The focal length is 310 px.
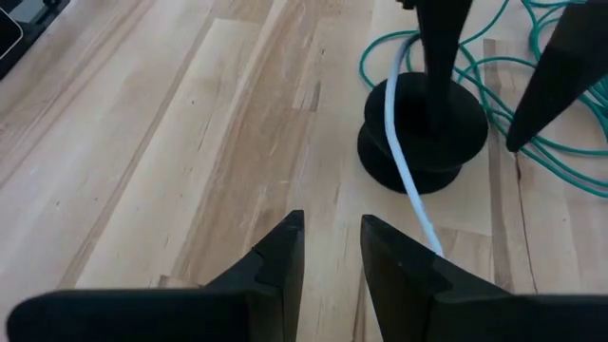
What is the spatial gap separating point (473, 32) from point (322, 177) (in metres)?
0.180

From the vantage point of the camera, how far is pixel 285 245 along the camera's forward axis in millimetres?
77

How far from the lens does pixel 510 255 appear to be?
0.169 metres

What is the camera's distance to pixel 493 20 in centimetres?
25.0

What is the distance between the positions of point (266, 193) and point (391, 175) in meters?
0.076

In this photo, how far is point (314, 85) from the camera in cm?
22.7

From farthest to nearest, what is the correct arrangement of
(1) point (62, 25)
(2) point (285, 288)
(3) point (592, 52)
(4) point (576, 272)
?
(1) point (62, 25) → (4) point (576, 272) → (3) point (592, 52) → (2) point (285, 288)

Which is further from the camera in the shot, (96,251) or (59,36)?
(59,36)

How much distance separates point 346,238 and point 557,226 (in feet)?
0.400

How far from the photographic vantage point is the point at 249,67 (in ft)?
0.775

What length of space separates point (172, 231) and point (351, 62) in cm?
17.5

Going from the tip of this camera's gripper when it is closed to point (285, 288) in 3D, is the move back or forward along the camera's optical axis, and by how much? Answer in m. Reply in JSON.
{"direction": "back", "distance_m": 0.048}

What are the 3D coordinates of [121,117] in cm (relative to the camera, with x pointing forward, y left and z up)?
(21.8, 13.2, 4.0)

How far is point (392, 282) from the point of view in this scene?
0.250 ft

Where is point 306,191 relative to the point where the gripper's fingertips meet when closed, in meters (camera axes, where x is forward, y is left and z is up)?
(0.080, 0.010, 0.007)

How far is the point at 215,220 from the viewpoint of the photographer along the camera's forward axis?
0.182m

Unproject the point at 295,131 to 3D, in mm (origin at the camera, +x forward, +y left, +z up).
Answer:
(209, 7, 28)

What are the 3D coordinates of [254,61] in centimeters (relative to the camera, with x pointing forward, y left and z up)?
(24.0, 4.0, 8.7)

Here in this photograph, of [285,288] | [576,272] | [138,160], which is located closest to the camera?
[285,288]

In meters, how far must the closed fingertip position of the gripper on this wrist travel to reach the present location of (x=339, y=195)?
0.079

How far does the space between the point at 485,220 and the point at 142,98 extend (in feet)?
0.801

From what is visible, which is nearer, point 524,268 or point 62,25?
point 524,268

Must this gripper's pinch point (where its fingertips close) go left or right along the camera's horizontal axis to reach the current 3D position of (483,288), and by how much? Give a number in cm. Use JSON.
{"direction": "right", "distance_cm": 2.4}

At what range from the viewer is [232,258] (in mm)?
172

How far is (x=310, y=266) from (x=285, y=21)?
20.2 cm

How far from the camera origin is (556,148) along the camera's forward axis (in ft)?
0.650
